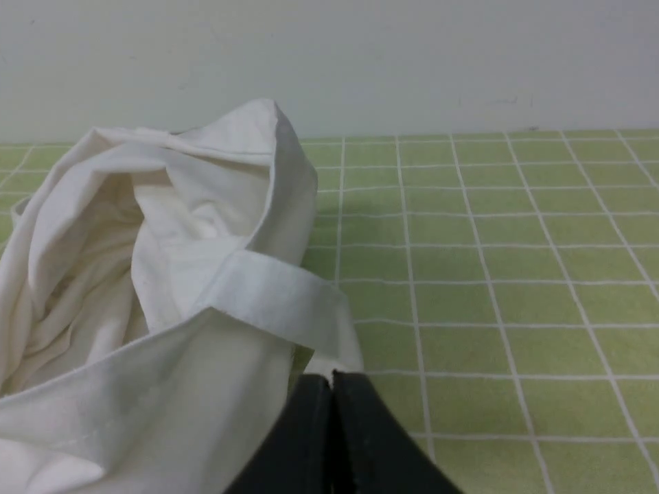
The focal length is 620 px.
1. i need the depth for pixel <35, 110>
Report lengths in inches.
22.6 inches
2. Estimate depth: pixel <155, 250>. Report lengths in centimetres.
28.8 centimetres
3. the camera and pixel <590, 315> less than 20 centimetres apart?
No
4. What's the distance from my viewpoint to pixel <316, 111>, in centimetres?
57.0 centimetres
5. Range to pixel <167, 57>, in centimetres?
53.8 centimetres
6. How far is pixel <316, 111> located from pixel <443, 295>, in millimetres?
251 millimetres
